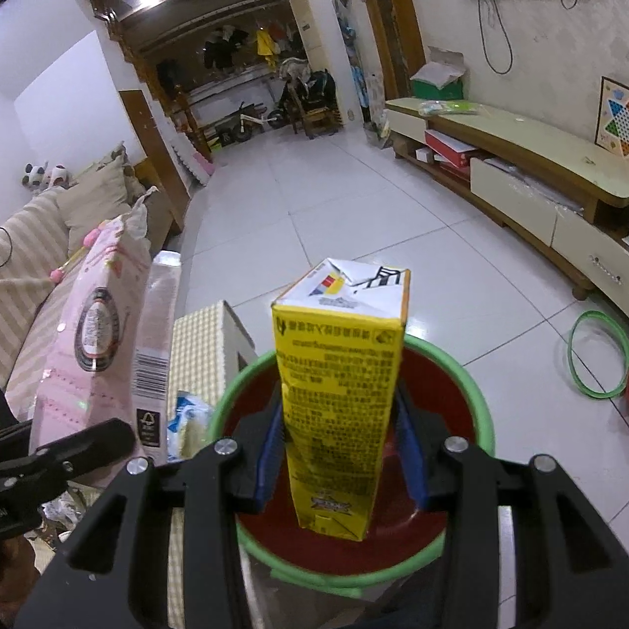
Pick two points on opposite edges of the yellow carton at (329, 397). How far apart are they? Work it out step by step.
Actual size ≈ 3.3 cm
Endpoints: (282, 391), (391, 405)
Apparent size = sqrt((391 - 282)^2 + (405 - 391)^2) = 110 px
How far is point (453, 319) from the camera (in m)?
0.868
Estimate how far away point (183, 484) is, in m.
0.063
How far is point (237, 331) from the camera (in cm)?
45.3
